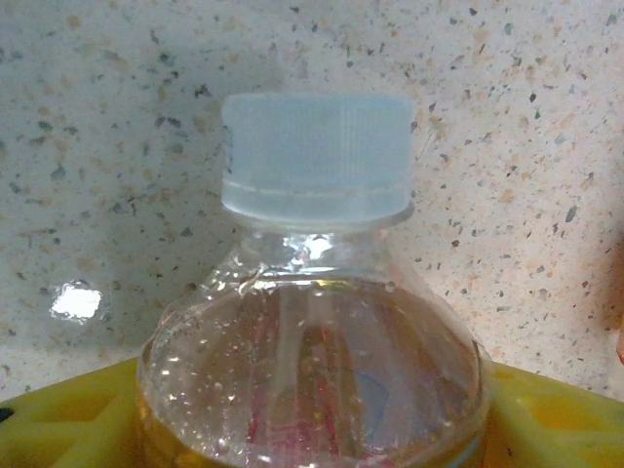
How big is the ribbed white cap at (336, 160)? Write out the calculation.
True span ~ 4.8 cm
Endpoints: (225, 159), (411, 162)
Span in the image = sqrt((411 - 225)**2 + (162 - 159)**2) = 186 px
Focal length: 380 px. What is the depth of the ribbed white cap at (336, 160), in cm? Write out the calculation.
Depth = focal length * true span / span in the image = 380 * 4.8 / 186 = 9.8 cm
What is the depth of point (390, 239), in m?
0.11
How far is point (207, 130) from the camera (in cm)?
8.7
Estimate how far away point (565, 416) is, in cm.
6.9
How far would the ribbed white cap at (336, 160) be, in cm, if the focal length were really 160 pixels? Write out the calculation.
Depth = focal length * true span / span in the image = 160 * 4.8 / 186 = 4.1 cm
